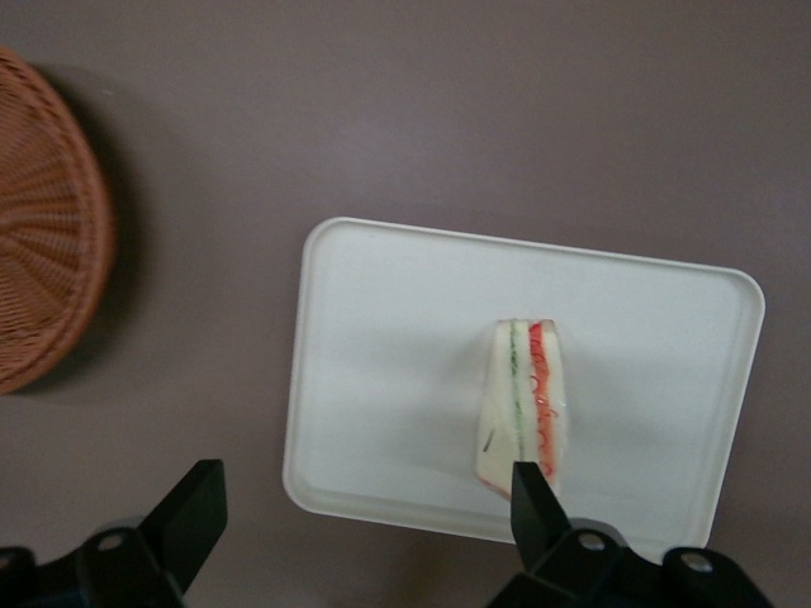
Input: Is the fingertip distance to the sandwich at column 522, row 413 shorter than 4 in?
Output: Nope
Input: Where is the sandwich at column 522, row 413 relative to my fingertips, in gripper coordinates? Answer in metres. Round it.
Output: Right 0.10 m, down 0.06 m, forward 0.20 m
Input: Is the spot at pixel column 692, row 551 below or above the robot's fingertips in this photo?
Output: Below
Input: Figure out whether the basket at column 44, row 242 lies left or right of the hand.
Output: Left
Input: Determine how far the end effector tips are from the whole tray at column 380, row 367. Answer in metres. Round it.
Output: 0.27 m
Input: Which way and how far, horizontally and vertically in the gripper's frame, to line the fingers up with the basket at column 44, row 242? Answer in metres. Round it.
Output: Left 0.30 m, up 0.07 m
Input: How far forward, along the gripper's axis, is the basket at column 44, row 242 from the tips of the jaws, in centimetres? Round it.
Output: 27 cm
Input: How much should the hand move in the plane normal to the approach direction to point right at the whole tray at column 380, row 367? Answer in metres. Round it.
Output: Left 0.01 m, down 0.04 m
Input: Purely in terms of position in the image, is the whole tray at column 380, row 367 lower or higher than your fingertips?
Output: Higher
